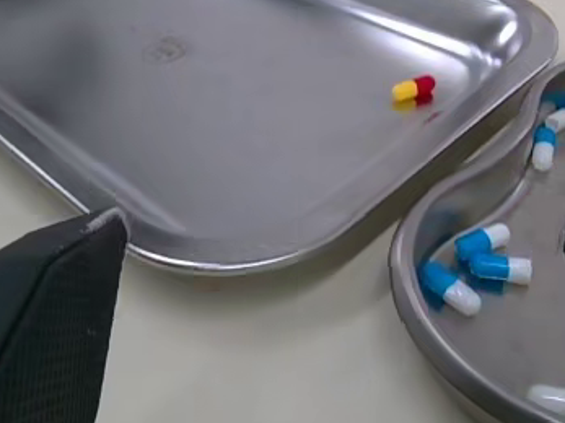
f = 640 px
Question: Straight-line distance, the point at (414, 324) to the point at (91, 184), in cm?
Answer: 10.9 centimetres

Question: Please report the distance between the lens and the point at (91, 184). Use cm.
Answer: 20.1 centimetres

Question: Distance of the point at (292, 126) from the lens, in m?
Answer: 0.259 metres

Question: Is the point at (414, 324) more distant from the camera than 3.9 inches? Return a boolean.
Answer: true

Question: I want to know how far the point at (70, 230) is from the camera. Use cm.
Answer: 8.6 centimetres

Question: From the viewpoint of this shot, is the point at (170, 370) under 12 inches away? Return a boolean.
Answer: true

